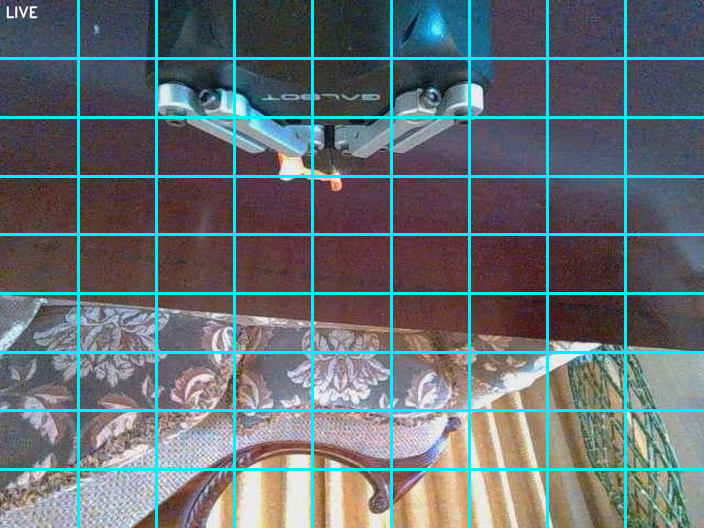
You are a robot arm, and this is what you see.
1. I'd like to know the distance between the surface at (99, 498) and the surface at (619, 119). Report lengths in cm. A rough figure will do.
142 cm
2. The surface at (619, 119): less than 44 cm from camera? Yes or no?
yes
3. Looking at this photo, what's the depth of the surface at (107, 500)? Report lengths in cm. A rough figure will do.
114 cm
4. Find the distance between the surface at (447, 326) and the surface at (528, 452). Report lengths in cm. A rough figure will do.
214 cm
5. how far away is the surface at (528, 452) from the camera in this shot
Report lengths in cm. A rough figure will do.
218 cm
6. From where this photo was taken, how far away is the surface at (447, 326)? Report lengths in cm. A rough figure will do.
42 cm
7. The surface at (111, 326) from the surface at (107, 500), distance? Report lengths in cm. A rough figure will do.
48 cm
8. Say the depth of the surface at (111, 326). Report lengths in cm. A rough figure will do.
110 cm
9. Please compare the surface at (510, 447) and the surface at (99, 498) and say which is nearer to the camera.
the surface at (99, 498)
